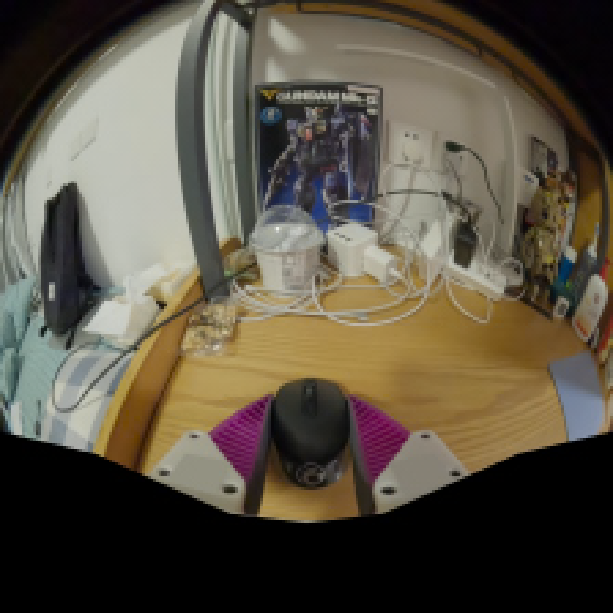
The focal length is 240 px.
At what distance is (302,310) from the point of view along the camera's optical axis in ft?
0.995

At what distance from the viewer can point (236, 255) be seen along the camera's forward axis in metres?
0.363

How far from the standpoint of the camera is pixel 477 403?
0.186 meters

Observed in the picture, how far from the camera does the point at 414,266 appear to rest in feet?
1.221

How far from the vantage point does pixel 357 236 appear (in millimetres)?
338

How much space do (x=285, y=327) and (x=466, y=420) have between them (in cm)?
23.1

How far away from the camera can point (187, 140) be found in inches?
7.11

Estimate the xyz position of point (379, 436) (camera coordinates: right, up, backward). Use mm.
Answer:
(36, -66, -104)

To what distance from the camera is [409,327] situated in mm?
278

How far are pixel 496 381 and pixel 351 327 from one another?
19.8 centimetres

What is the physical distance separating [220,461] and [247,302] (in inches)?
9.45

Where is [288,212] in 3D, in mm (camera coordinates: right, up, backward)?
(-23, 117, -282)

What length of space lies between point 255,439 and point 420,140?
0.488 metres

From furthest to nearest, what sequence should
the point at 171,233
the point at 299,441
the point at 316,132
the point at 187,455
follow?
the point at 171,233 > the point at 316,132 > the point at 299,441 > the point at 187,455

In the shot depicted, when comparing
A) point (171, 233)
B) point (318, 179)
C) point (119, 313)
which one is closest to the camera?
point (318, 179)

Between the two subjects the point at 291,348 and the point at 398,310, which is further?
the point at 398,310

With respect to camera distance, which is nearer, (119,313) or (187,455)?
(187,455)

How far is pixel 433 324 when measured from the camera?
28.0 cm

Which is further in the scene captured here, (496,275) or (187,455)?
(496,275)

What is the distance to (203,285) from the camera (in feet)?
0.990

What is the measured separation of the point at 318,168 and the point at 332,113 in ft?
0.310

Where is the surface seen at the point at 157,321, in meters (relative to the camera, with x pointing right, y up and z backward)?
(-0.169, -0.018, -0.232)

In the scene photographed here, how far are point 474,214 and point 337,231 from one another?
0.834ft
